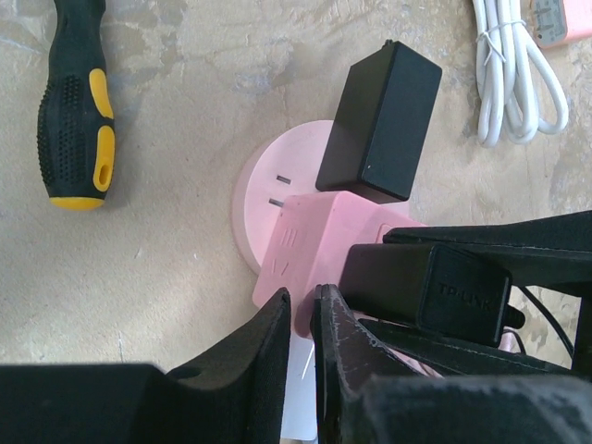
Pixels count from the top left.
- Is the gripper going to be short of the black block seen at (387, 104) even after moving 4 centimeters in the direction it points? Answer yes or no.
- Yes
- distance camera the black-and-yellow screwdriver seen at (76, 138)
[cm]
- 16 centimeters
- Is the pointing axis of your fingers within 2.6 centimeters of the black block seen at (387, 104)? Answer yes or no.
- No
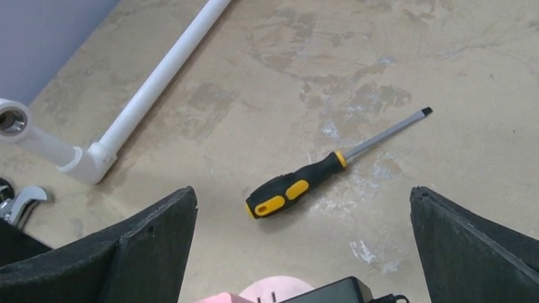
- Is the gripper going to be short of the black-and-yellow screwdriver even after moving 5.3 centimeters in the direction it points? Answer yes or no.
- Yes
